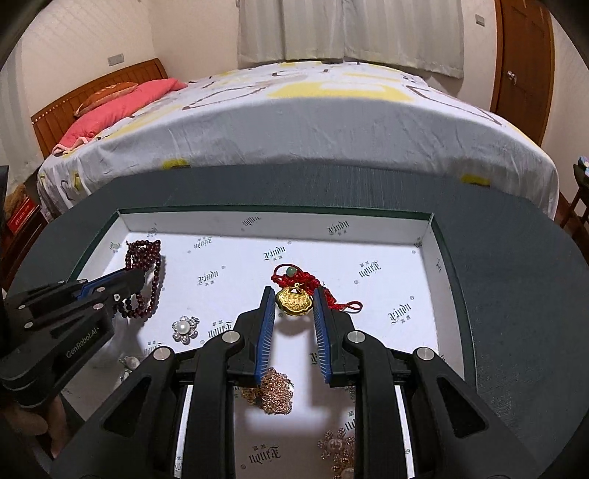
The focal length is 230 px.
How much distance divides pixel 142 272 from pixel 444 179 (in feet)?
1.276

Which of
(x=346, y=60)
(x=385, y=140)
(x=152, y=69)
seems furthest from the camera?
(x=152, y=69)

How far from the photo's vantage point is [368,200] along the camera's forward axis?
24.9 centimetres

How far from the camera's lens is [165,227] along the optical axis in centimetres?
21.1

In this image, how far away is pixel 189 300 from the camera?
0.526 ft

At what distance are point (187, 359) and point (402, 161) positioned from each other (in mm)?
355

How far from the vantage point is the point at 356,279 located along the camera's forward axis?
161 millimetres

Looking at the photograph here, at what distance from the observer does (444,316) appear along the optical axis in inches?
4.64

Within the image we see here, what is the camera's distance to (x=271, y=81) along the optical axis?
550mm

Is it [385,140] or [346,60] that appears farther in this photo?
[346,60]

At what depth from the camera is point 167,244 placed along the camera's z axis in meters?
0.206

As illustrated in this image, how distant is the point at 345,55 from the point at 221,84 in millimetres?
989

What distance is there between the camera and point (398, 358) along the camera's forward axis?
0.225 feet

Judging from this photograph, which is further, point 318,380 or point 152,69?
point 152,69

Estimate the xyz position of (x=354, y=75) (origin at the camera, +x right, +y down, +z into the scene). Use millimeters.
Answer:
(188, -509, 563)

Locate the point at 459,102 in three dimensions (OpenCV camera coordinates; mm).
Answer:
(401, -329, 367)

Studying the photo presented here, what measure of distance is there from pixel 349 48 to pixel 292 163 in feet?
4.785
